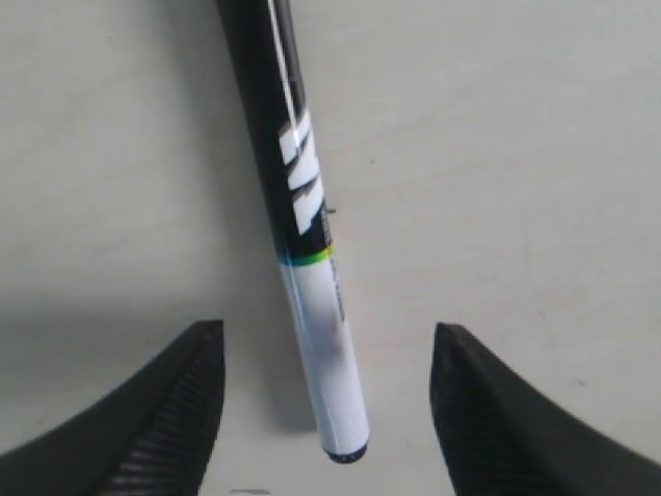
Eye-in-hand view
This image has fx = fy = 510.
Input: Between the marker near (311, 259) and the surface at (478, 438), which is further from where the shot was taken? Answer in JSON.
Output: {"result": "marker near (311, 259)"}
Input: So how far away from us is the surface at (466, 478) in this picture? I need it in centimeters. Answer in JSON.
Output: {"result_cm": 9.9}
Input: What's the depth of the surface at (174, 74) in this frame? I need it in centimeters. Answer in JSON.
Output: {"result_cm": 11.9}
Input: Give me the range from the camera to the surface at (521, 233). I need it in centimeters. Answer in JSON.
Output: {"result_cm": 14.2}
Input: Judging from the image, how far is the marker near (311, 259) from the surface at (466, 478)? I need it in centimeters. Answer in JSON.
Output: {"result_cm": 5.9}
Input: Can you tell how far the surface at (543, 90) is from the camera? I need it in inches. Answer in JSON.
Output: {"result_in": 4.9}
